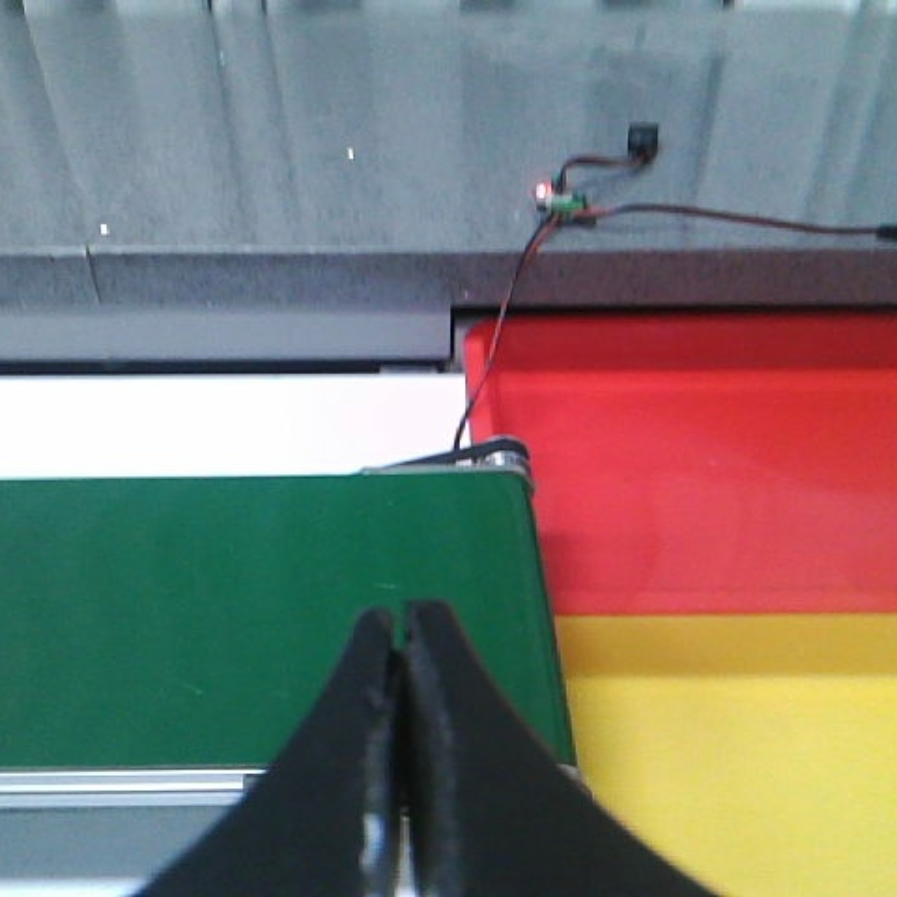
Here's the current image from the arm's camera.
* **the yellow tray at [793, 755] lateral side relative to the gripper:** Right.
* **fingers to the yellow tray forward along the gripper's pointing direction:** 21.2 cm.
